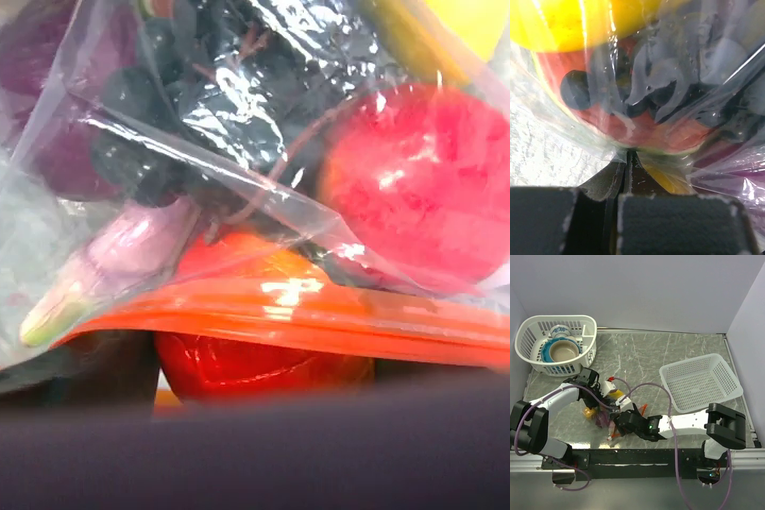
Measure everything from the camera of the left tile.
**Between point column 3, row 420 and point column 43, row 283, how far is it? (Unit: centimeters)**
18 cm or so.

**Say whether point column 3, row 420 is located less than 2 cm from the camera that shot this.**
No

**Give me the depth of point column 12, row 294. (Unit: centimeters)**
Maybe 20 cm.

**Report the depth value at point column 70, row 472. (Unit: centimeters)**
Point column 70, row 472 sits about 5 cm away.

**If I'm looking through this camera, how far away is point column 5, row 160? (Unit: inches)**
8 in, roughly.

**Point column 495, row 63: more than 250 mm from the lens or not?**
No

